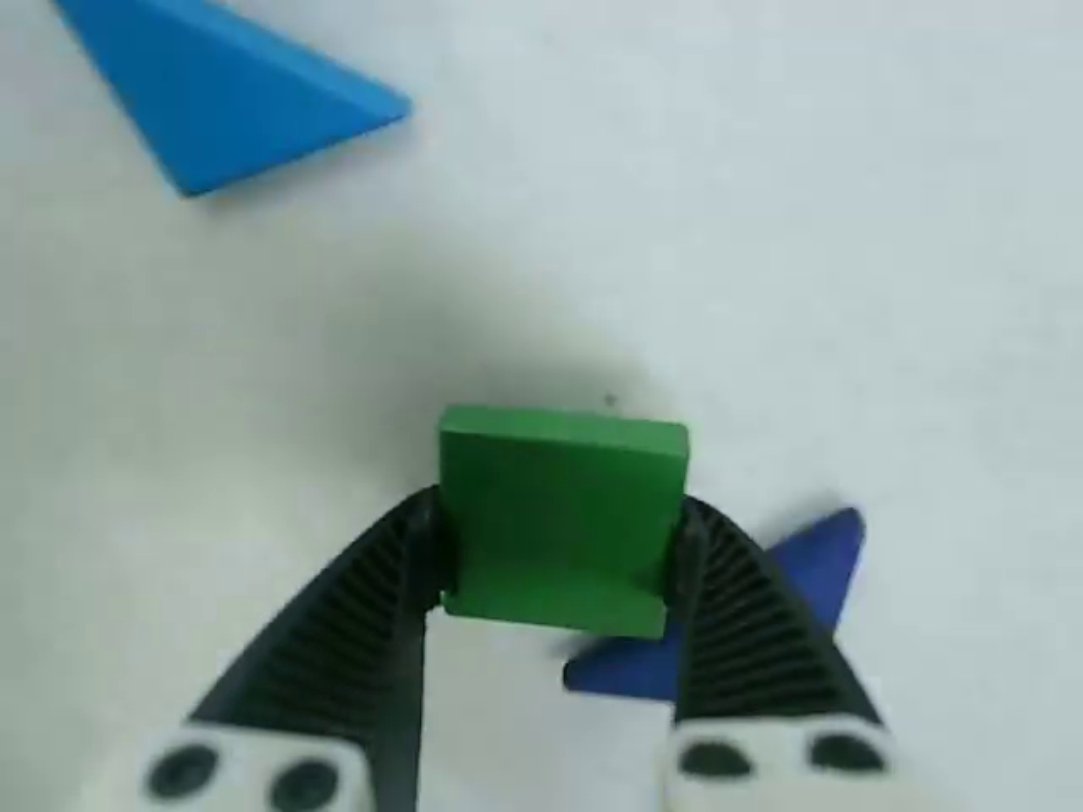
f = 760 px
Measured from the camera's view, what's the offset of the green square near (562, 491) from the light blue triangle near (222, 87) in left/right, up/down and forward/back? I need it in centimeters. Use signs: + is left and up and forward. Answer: (-4.3, -5.3, +1.5)
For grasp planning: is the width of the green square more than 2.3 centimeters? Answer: yes
